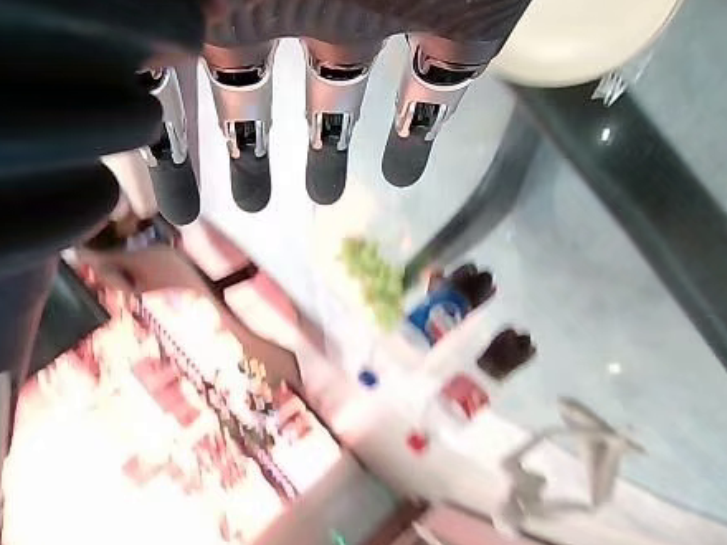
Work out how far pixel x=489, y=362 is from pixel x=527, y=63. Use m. About 0.419 m apart.
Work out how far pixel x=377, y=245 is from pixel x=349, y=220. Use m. About 0.071 m apart.
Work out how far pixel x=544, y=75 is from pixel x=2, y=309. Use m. About 0.487 m apart.
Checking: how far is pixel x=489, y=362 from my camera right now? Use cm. 77.0 cm.
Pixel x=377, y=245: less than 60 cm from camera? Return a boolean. false
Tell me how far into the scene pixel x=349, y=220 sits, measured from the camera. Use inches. Its depth is about 37.7 in.
